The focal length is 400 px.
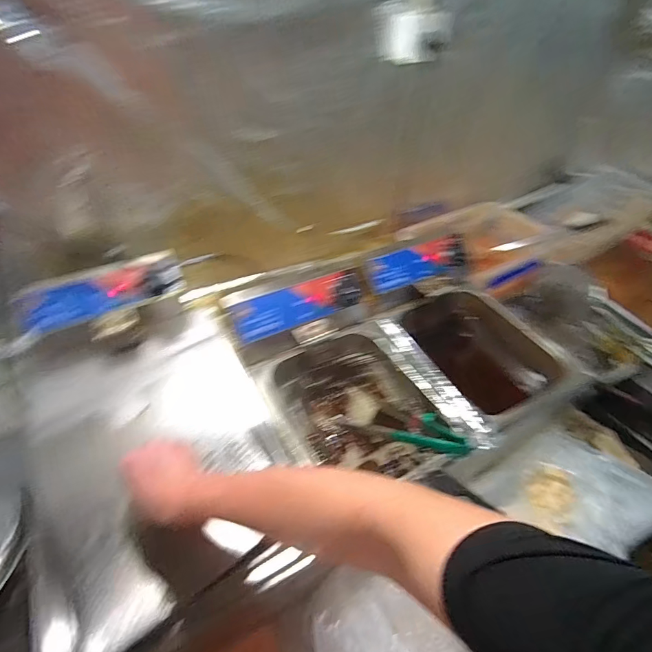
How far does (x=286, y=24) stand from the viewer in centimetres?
74.1

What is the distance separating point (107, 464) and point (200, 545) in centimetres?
18.8

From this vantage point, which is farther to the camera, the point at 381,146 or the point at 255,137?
the point at 381,146

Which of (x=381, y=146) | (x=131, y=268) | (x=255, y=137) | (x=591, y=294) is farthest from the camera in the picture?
(x=591, y=294)

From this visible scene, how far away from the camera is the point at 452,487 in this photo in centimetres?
54.2

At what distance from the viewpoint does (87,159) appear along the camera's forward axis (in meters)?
0.709

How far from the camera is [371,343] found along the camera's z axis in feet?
2.818

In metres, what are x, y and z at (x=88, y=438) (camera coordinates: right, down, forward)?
(-0.342, 0.162, 0.585)

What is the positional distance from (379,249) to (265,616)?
0.906m

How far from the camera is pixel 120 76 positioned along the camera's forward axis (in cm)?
66.2

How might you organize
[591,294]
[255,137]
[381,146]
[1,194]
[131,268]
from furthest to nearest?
[591,294], [381,146], [255,137], [131,268], [1,194]

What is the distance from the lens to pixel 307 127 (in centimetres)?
89.1

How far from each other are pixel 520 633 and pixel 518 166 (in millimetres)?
1405

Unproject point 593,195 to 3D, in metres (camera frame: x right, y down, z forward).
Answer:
(0.875, -0.425, 1.288)

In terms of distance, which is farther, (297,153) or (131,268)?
(297,153)

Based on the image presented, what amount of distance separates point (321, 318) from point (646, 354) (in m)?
0.795

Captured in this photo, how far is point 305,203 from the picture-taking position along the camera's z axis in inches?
39.68

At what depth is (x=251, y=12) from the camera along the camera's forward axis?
0.701 metres

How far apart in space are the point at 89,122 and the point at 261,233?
1.333 ft

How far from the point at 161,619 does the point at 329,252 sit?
0.877 meters

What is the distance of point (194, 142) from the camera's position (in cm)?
80.3

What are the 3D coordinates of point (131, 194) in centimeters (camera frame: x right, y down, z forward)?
(-37.5, -25.3, 78.5)

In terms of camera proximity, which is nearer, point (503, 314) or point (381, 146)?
point (503, 314)
